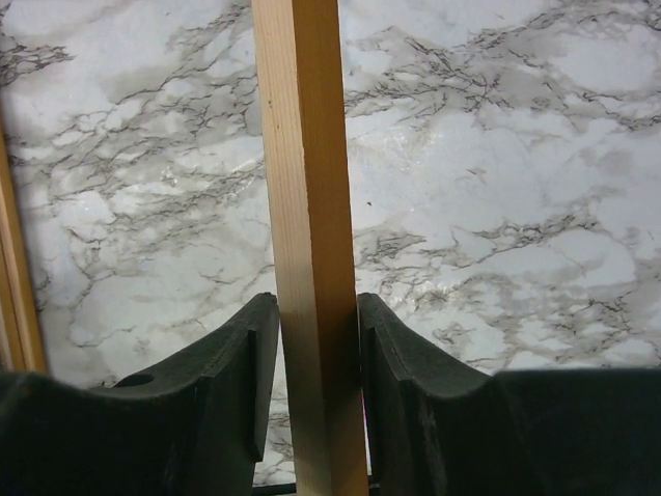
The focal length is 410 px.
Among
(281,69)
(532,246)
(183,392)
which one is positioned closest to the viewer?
(183,392)

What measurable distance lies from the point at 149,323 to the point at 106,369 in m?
0.058

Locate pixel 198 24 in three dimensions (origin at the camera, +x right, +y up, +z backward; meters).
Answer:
(-0.100, 0.169, -0.308)

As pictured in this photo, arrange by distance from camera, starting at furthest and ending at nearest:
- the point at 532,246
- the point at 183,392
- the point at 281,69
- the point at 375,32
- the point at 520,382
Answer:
the point at 532,246
the point at 375,32
the point at 281,69
the point at 183,392
the point at 520,382

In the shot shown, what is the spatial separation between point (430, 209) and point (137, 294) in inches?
9.85

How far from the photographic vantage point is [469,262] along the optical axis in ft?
1.096

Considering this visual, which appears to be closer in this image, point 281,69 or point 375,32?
point 281,69

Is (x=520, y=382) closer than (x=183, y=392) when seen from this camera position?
Yes

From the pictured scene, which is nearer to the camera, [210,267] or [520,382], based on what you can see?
[520,382]

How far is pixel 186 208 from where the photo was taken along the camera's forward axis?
32.7cm

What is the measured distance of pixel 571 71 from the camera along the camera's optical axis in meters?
0.314

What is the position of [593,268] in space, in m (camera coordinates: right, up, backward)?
(0.219, -0.017, -0.335)

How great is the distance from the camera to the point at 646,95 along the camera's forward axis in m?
0.317

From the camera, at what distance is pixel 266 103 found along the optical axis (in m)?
0.121

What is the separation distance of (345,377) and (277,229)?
0.052 meters

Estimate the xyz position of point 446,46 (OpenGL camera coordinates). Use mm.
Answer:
(89, 155, -310)

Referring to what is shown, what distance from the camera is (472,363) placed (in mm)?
346

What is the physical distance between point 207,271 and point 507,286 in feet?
0.818

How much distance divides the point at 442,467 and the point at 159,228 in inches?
12.63

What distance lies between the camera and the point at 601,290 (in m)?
0.338

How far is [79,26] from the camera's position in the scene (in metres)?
0.308

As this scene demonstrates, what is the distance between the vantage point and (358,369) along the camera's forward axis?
134 mm

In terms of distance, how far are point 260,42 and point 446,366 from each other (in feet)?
0.333
